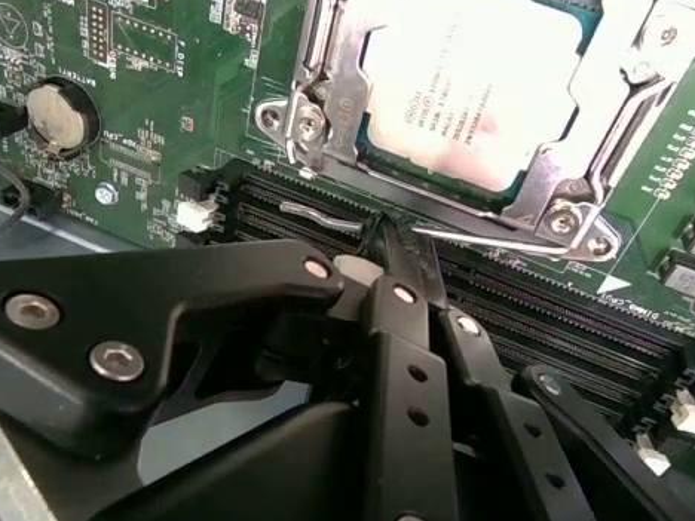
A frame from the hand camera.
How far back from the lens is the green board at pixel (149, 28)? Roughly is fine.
16 centimeters
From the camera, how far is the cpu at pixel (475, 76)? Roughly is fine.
13 centimeters
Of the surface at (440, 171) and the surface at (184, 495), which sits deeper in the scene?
The surface at (440, 171)
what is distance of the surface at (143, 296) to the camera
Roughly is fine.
9 centimeters
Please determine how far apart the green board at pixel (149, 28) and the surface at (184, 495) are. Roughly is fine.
14 centimeters
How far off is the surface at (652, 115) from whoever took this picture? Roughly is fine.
13 centimeters
